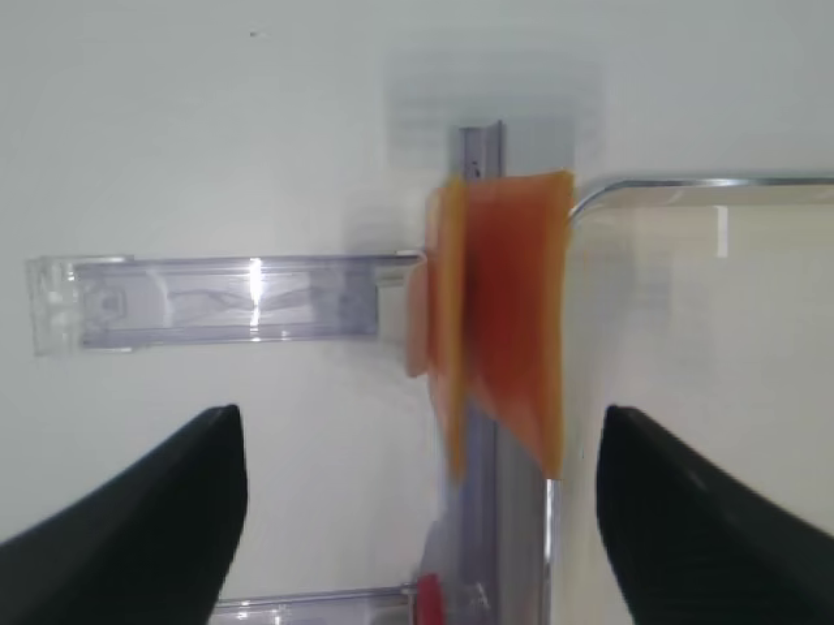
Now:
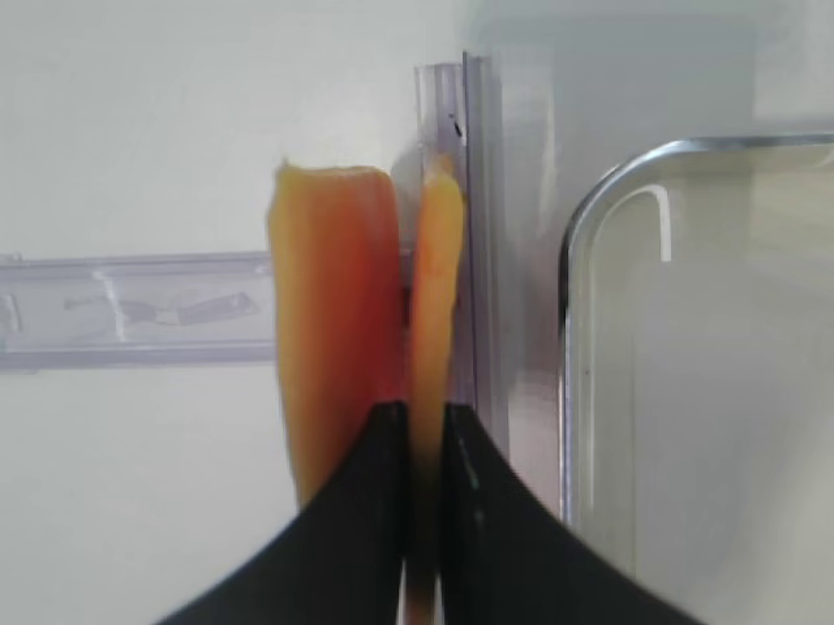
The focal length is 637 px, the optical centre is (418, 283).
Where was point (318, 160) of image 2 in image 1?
[378, 189]
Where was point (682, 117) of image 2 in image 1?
[622, 170]
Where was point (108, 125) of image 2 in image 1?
[220, 158]
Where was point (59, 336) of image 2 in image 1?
[157, 321]
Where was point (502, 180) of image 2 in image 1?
hidden
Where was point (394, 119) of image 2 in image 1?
[434, 162]
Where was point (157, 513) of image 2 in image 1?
hidden
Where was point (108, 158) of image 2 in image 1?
[217, 182]
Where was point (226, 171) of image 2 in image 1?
[309, 195]
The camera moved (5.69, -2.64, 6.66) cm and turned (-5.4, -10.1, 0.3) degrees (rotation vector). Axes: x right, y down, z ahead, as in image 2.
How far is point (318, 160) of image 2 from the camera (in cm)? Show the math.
Match in image 1: (378, 189)
Lens distortion: small
With the camera's turn undone = (378, 189) rotated by (5.4, 10.1, -0.3) degrees = (490, 126)
Parallax in x = 490 - 318 = 172 px
Pixels from centre = 490 - 418 = 72 px
Depth = (focal length * move right - pixels from centre * move ahead) / parallax = (637 * 5.69 - 72 * 6.66) / 172 = (3624.53 - 479.52) / 172 = 3145.01 / 172 = 18.3 cm
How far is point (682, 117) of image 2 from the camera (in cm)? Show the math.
Match in image 1: (622, 170)
Lens distortion: small
With the camera's turn undone = (622, 170) rotated by (5.4, 10.1, -0.3) degrees = (760, 94)
Parallax in x = 760 - 682 = 78 px
Pixels from centre = 760 - 418 = 342 px
Depth = (focal length * move right - pixels from centre * move ahead) / parallax = (637 * 5.69 - 342 * 6.66) / 78 = (3624.53 - 2277.72) / 78 = 1346.81 / 78 = 17.3 cm
